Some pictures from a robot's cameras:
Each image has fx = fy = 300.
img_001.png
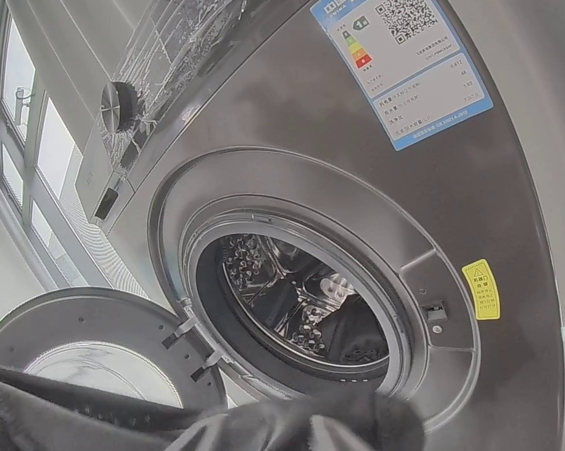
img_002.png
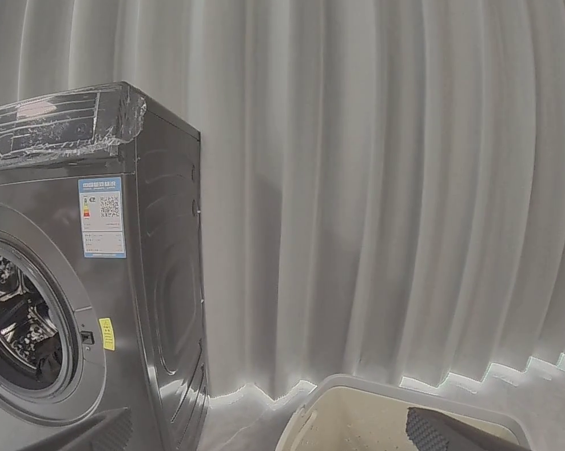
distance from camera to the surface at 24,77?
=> About 0.69 metres.
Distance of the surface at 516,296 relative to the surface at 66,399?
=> That's roughly 1.33 metres.
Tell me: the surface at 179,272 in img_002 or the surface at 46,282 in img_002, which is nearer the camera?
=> It looks like the surface at 46,282 in img_002 is nearer.
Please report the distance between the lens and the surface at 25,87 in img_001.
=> Maybe 1.66 metres.
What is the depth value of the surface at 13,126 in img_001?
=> I'd estimate 2.05 metres.
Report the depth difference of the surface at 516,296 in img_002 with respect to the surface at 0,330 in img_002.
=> The surface at 516,296 in img_002 is farther by 0.39 metres.
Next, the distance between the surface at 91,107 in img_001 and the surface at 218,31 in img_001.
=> Estimated: 1.04 metres.
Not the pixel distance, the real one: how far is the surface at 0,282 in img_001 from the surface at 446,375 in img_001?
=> Looks like 4.13 metres.
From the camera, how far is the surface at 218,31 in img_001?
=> 0.20 metres, roughly.
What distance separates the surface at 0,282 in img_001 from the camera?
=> About 2.53 metres.
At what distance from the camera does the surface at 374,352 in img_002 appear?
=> Maybe 0.89 metres.
